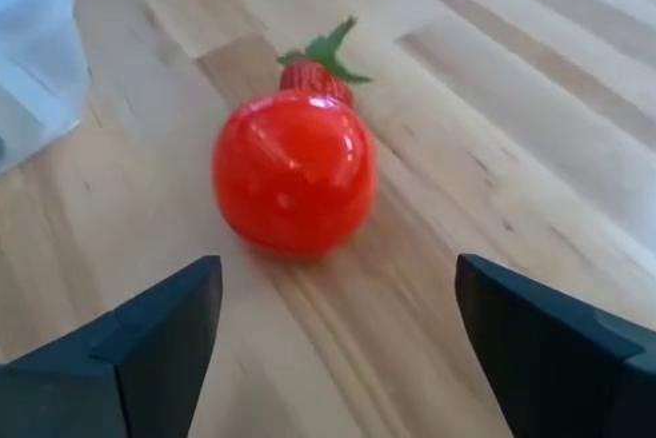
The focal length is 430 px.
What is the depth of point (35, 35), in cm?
13.8
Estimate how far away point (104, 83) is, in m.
0.20
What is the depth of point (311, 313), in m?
0.14
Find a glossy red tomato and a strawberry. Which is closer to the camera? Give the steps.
Glossy red tomato: at (292, 166), depth ≈ 12.4 cm
Strawberry: at (316, 75), depth ≈ 16.1 cm
Comparison: 12.4 < 16.1
Closer to the camera: glossy red tomato
